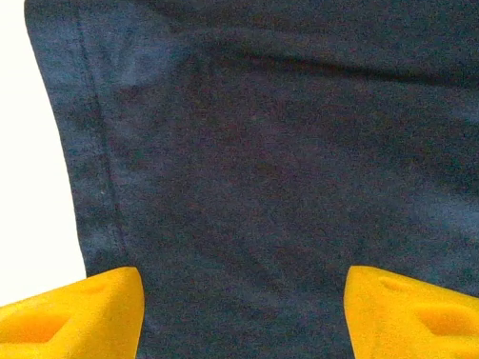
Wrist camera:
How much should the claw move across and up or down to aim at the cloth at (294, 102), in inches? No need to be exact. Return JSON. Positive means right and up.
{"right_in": 1, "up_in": 0}
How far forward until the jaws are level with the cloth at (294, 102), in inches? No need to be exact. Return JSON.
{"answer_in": 4}
